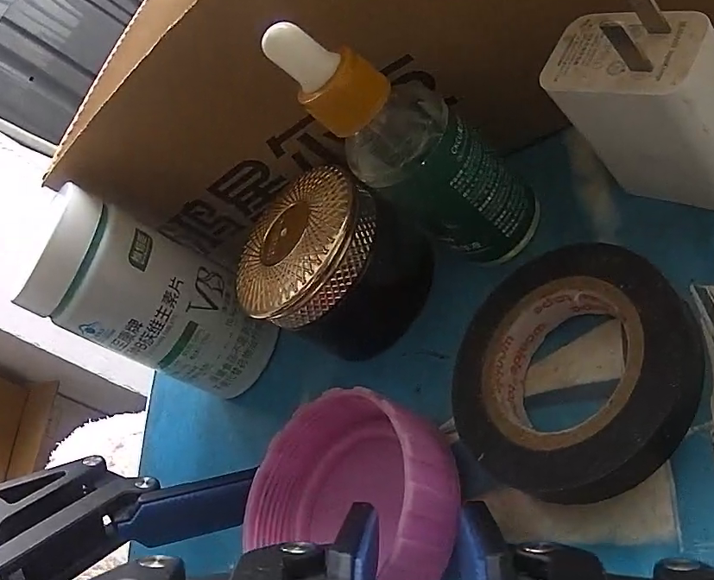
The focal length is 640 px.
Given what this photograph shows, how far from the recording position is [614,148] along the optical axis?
0.15 meters

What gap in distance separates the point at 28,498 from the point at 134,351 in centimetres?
7.4

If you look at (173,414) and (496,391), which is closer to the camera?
(496,391)

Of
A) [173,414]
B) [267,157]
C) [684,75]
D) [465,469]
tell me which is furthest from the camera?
[173,414]

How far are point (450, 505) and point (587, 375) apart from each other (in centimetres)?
4.9

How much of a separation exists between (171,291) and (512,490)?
14.5cm

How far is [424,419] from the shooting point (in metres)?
0.17

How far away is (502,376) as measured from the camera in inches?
6.42

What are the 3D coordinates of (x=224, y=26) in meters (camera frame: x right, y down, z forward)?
(-0.040, -0.079, 0.179)

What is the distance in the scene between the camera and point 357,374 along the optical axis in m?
0.22

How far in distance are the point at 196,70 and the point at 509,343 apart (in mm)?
128

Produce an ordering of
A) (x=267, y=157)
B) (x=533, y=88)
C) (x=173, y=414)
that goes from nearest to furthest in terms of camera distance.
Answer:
(x=533, y=88), (x=267, y=157), (x=173, y=414)

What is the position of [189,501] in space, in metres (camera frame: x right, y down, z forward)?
(-0.053, 0.064, 0.187)

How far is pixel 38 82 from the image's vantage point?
1.06 m

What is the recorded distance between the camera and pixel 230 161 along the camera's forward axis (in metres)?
0.23

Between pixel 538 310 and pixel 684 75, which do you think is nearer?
pixel 684 75

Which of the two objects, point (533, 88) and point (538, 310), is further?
point (533, 88)

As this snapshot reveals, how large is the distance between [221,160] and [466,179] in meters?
0.10

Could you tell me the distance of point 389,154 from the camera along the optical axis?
0.543ft

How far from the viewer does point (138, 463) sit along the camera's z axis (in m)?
0.34

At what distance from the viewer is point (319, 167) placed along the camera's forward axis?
0.22 m

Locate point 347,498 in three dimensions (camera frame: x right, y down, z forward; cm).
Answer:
(-0.3, 5.7, 17.0)

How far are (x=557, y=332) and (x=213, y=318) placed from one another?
134mm
